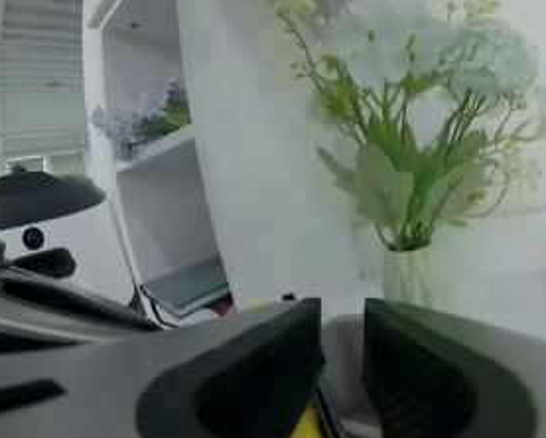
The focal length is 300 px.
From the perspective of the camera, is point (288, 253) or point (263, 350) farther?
point (288, 253)

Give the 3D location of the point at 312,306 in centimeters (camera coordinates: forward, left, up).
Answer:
(11.1, -1.4, -3.3)

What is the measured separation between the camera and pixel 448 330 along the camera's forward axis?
80 mm

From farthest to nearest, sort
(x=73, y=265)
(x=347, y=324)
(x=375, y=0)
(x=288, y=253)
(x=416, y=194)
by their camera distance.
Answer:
1. (x=73, y=265)
2. (x=288, y=253)
3. (x=347, y=324)
4. (x=416, y=194)
5. (x=375, y=0)

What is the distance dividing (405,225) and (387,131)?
0.197ft

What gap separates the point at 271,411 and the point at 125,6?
52.8 cm

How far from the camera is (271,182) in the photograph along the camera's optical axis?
13.42 inches

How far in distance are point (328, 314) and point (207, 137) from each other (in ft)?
0.88

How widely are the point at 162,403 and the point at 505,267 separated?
0.41 m

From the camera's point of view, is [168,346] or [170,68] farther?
[170,68]

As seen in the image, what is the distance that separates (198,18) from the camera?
0.27 metres

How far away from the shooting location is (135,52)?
0.47 metres

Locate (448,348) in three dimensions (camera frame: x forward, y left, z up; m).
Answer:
(0.070, -0.044, -0.037)

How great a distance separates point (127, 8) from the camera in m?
0.39

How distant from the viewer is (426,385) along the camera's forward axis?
74 millimetres

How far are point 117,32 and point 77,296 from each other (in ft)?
1.62

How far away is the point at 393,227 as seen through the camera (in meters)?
0.18

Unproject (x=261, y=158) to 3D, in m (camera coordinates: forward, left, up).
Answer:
(0.331, 0.014, 0.066)

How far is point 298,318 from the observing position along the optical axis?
0.337ft

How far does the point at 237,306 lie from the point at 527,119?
297mm

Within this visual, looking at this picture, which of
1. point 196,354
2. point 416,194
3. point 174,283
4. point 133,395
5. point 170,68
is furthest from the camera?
point 170,68

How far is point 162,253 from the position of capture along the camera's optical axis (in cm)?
52.7

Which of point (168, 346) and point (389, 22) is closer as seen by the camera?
point (168, 346)
